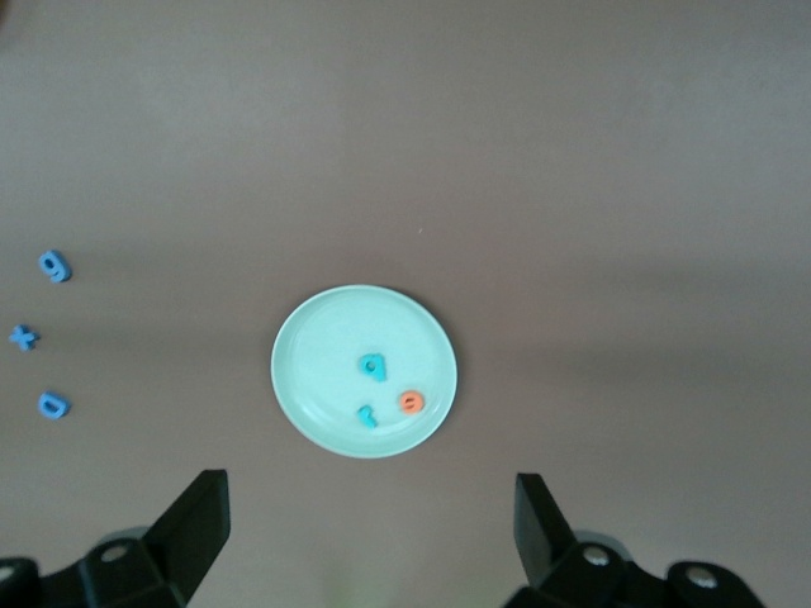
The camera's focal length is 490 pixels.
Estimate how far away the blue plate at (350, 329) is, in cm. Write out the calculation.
True size ≈ 19.7 cm
Opposite edges: (299, 306), (428, 436)
Size in pixels = √((428 − 299)² + (436 − 306)²) = 183 px
Depth = focal length × true size ÷ size in pixels = 490 × 19.7 ÷ 183 = 52.7 cm
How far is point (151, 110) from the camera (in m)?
0.484
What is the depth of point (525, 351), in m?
0.518
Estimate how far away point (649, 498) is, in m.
0.554
